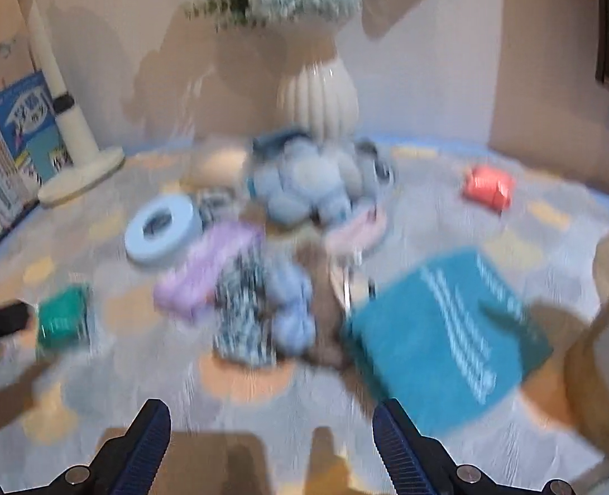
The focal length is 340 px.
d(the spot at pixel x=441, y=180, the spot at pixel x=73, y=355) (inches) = 14.2
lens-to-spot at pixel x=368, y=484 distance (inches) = 5.1
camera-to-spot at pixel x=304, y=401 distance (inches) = 6.6
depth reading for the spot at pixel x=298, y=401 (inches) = 6.6
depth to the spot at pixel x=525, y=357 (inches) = 6.5
